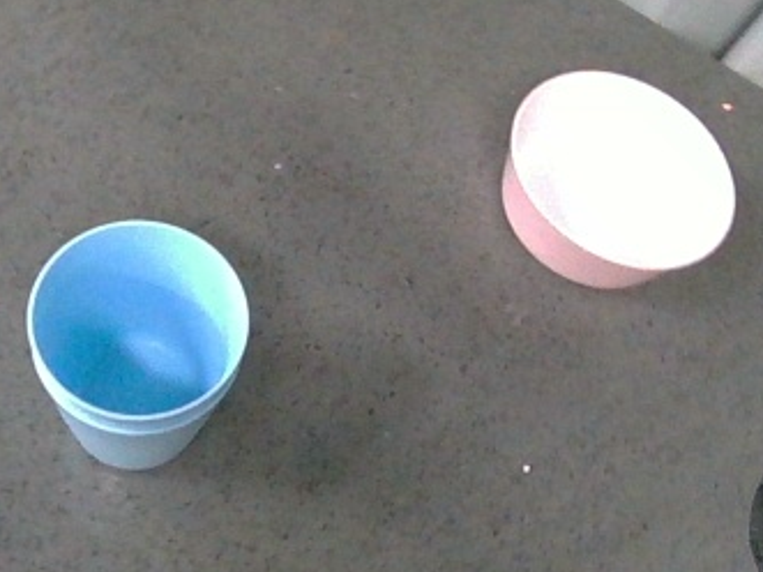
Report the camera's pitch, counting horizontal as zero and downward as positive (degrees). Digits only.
58
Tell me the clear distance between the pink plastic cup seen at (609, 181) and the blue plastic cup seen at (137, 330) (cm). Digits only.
17.4
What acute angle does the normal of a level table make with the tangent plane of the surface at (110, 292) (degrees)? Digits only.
9
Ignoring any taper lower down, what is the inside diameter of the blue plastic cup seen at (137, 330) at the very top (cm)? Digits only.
7.0
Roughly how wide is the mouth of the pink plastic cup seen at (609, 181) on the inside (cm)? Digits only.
11.5
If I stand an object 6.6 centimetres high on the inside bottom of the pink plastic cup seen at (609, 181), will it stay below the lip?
no
